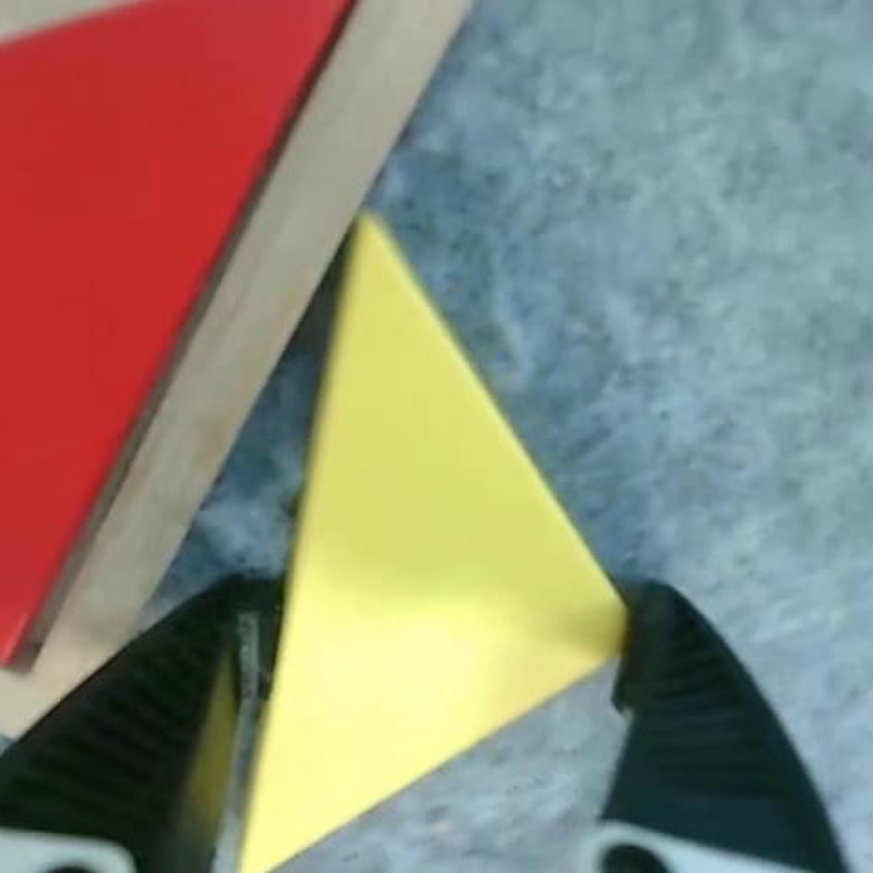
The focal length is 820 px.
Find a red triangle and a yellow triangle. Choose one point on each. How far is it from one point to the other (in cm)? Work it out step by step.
Red triangle: at (8, 214), depth ≈ 8.8 cm
Yellow triangle: at (452, 601), depth ≈ 10.8 cm
Gap in the image plane ≈ 6.7 cm
Depth gap = 10.8 - 8.8 = 2.0 cm
Total distance = sqrt(gap in the image plane^2 + depth gap^2) = sqrt(6.7^2 + 2.0^2) = 7.0 cm
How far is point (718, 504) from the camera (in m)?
0.111
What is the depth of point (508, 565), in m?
0.107
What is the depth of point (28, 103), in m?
0.084
